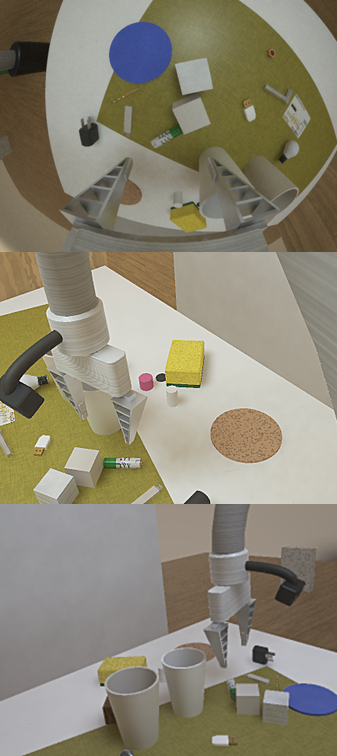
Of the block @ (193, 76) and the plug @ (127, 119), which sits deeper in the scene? plug
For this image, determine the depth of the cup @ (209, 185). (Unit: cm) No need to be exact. 13
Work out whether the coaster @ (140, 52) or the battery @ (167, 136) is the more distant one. battery
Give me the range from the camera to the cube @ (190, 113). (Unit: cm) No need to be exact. 15
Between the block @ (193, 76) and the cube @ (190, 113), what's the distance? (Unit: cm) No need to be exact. 4
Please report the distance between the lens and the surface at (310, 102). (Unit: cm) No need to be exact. 16
